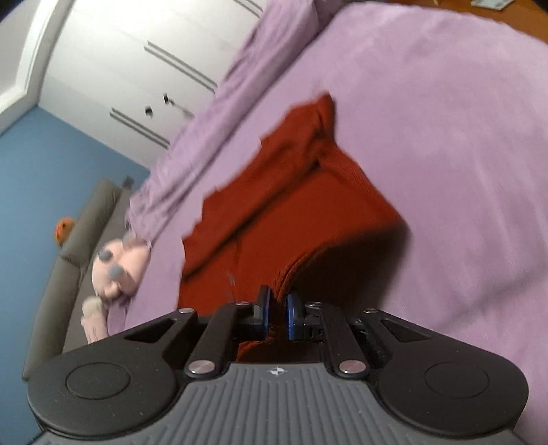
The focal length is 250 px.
Input: How far is the point at 419,241 from where the picture was taken? Answer in millimeters.
Output: The point at 419,241 sits about 169mm away.
Input: Is the point at 431,294 nearer to the camera than the point at 234,218, or the other way round?
Output: The point at 431,294 is the nearer one.
Input: What distance separates the point at 77,305 from the camera? Answer in millimeters.
Output: Its depth is about 1165mm.
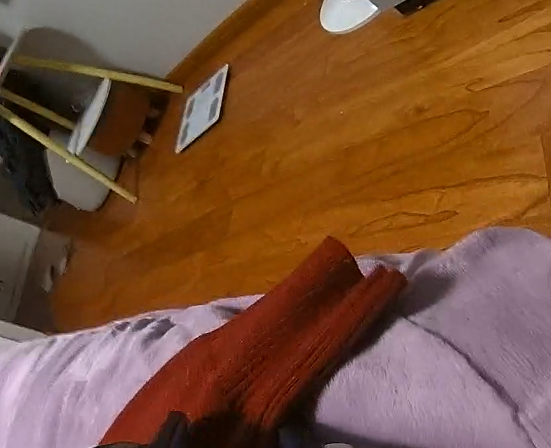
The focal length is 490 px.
Input: How far is the point at 77,102 from where the picture was taken? Answer in millimeters.
Output: The point at 77,102 sits about 1973mm away.
Input: Is the point at 153,100 nearer to the camera than the point at 303,49, or the other way round?
Output: The point at 303,49 is the nearer one.
Input: What distance separates the point at 4,237 from the camera? Answer in millimeters.
Output: Its depth is about 3306mm.
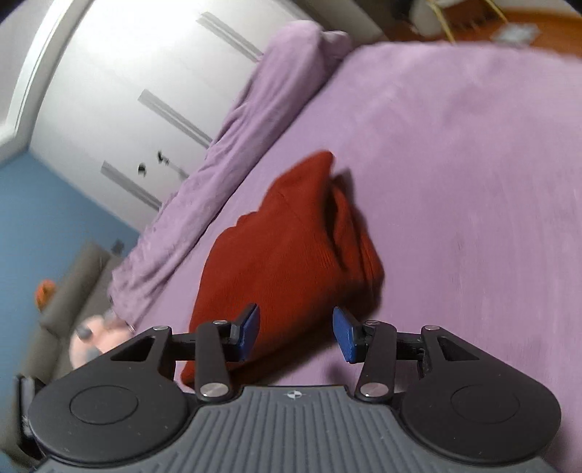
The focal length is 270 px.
Input: How far is the point at 422,245 from where the picture was taken? Answer in millimeters.
Output: The point at 422,245 sits about 167mm away.
Input: Is the point at 428,278 nearer to the camera than the point at 445,165, or the other way round?
Output: The point at 428,278 is the nearer one.
Input: What distance separates the point at 231,40 from the camera? Answer in millimeters.
Output: Its depth is about 1535mm.
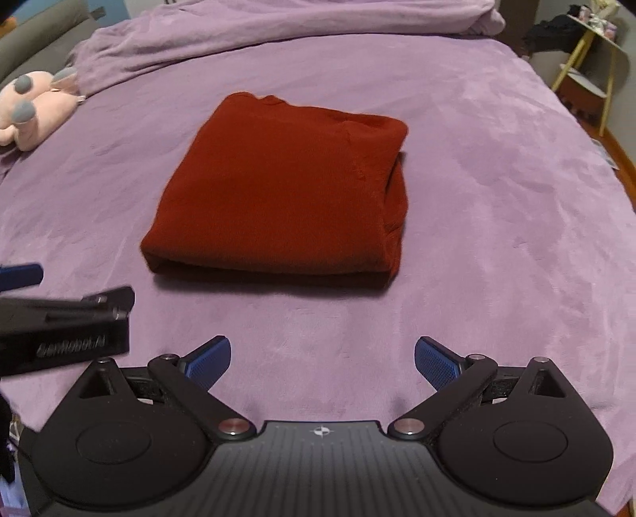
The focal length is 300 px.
Input: How far is the point at 442,67 from where the picture was taken? Answer in millimeters.
Output: The point at 442,67 sits about 443mm away.
Input: Is the point at 398,130 nearer to the camera than the point at 352,54, or the other way round?
Output: The point at 398,130 is the nearer one.
Input: What distance separates the point at 316,222 from the camera? Answer in millimeters.
Output: Its depth is about 221mm.
